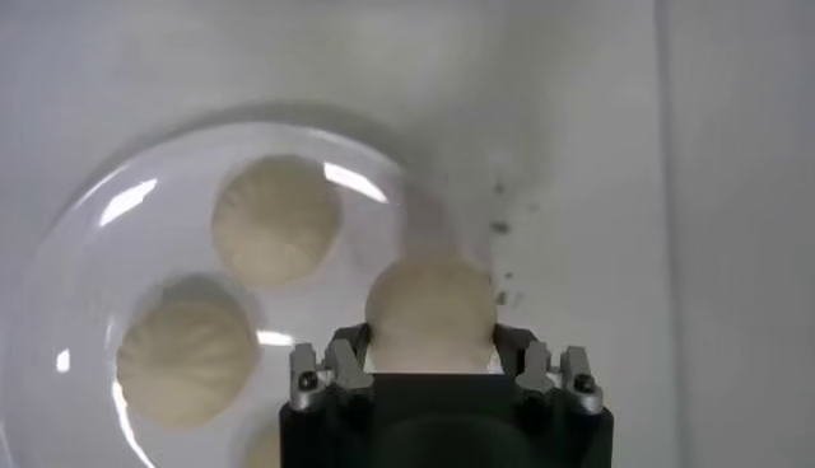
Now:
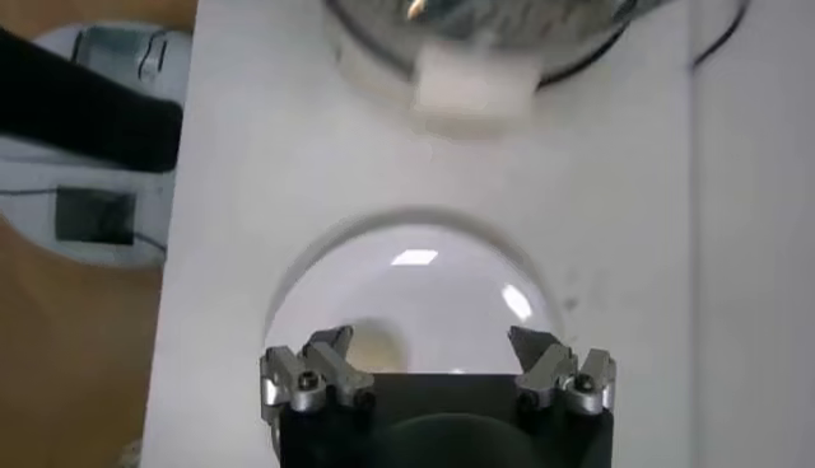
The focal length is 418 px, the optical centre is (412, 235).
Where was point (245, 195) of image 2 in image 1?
out of view
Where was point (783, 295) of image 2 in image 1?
[785, 184]
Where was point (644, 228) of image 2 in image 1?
[599, 105]
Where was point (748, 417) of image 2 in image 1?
[747, 349]
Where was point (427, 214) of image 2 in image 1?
[275, 106]
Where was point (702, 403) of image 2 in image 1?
[689, 339]
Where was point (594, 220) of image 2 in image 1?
[527, 98]
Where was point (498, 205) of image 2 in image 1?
[384, 85]
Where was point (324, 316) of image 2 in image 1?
[118, 274]
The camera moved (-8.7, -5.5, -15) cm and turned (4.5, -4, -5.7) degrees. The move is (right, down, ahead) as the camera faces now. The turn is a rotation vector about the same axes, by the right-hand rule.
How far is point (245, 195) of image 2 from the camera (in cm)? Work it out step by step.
In image 1: out of view, so can't triangulate
Estimated depth ≈ 45.1 cm
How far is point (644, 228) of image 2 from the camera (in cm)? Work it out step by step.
In image 1: (599, 105)
Lens distortion: small
Without the rotation = (599, 105) rotated by (-4.5, 4, 5.7) degrees = (642, 157)
Shift in y = 157 − 228 = -71 px
Pixels from centre = 157 − 235 = -78 px
Depth = (focal length × move down − pixels from centre × move ahead) ÷ shift = (418 × (-5.5) − (-78) × (-15)) ÷ (-71) = (-2299 − 1170) ÷ (-71) = -3469 ÷ (-71) = 48.9 cm
